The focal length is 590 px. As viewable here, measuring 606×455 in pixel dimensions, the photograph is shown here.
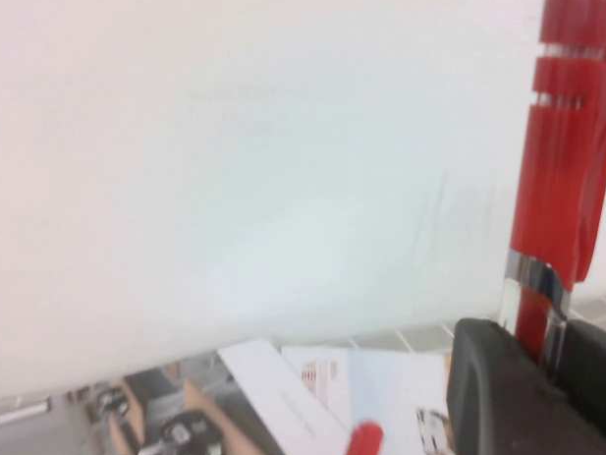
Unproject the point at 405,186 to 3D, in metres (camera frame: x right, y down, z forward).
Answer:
(0.089, -0.036, 0.519)

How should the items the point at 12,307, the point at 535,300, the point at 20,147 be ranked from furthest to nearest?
the point at 12,307 > the point at 20,147 > the point at 535,300

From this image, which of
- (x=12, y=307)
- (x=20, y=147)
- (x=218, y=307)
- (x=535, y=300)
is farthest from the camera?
(x=218, y=307)

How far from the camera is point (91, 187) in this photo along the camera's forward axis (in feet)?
1.43

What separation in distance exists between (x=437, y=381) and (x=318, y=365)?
4.01 inches

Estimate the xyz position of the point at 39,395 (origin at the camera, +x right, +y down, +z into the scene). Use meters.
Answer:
(-0.214, 0.137, 0.484)

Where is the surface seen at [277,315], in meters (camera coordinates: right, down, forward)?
(-0.023, 0.080, 0.536)

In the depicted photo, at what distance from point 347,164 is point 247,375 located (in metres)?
0.20

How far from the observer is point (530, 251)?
10.3cm

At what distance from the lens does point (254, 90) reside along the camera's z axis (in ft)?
1.45

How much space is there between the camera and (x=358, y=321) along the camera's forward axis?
568mm

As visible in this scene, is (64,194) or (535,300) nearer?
(535,300)

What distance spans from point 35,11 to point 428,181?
0.33m

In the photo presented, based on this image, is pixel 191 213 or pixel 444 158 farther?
pixel 444 158

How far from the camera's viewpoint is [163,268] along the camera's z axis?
0.48m

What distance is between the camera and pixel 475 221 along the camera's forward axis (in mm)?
560

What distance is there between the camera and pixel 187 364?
1.696 feet

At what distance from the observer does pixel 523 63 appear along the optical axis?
504 millimetres

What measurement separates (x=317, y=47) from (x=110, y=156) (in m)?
0.17

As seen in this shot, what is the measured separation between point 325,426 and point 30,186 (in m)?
0.28

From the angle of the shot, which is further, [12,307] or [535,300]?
[12,307]

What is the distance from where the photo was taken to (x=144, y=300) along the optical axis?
48.6cm

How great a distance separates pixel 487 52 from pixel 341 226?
0.18 meters
